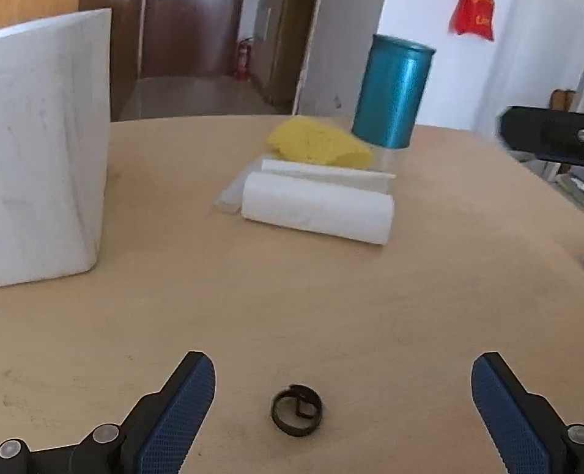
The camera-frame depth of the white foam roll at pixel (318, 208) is 276 mm.
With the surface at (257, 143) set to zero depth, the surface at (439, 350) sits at -220 mm.
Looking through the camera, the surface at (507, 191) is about 432 mm away.
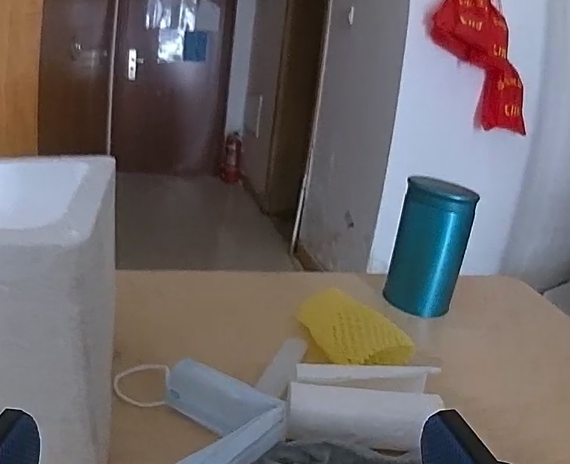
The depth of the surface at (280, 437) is 254 mm.
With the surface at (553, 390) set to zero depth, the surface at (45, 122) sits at 1092 mm.
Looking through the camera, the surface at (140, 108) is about 3723 mm away.
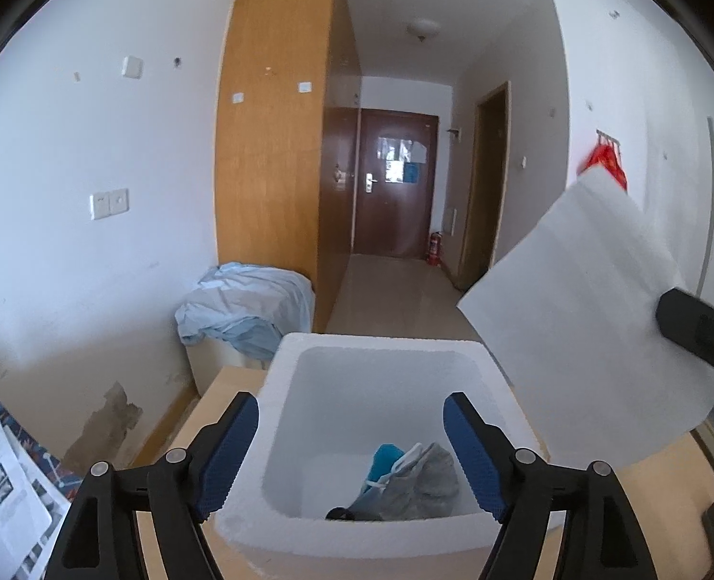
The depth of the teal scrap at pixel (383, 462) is 182 mm.
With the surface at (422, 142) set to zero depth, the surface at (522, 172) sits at -1791 mm.
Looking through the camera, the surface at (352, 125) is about 2735 mm away.
